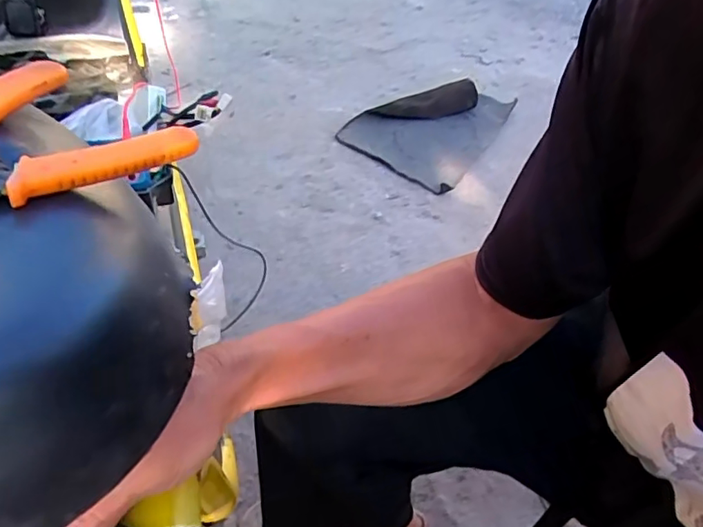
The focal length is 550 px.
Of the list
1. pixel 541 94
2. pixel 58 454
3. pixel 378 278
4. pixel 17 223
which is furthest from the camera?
pixel 541 94

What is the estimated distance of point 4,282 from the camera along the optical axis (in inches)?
7.79

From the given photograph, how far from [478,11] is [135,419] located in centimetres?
218.0

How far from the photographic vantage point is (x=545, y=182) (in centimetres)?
36.0

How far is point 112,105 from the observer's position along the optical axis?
0.658 m

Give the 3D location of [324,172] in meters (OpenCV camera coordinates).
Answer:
(-0.066, -0.227, 1.363)

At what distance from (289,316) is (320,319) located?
71.1 cm

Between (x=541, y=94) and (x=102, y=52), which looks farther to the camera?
(x=541, y=94)

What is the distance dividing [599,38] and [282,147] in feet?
3.821

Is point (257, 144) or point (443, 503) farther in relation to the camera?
point (257, 144)

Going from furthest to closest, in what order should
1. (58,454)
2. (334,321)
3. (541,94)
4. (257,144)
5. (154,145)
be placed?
(541,94) > (257,144) > (334,321) > (154,145) > (58,454)

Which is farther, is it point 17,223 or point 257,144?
point 257,144

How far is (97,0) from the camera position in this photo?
71.7cm

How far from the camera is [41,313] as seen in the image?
7.67 inches

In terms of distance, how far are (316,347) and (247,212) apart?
938mm

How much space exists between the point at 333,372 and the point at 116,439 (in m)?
0.186

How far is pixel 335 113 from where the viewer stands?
1544 millimetres

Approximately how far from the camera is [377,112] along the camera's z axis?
146.2 centimetres

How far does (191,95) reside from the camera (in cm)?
141.3

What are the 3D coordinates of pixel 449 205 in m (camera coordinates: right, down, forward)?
(0.239, -0.141, 1.322)

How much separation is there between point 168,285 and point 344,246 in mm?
967

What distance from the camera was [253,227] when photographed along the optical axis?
1232 millimetres

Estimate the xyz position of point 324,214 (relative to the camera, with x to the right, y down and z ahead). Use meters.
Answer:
(-0.062, -0.115, 1.269)
